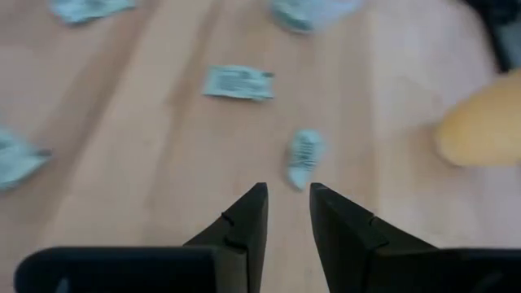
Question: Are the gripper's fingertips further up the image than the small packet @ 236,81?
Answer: No.

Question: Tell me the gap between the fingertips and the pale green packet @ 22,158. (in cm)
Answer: I'd put it at 14.6 cm.

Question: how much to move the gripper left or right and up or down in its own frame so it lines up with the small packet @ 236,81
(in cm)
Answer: The gripper should go 3.3 cm left and 3.1 cm up.

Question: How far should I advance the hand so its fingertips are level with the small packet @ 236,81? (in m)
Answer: Estimated 0.128 m.

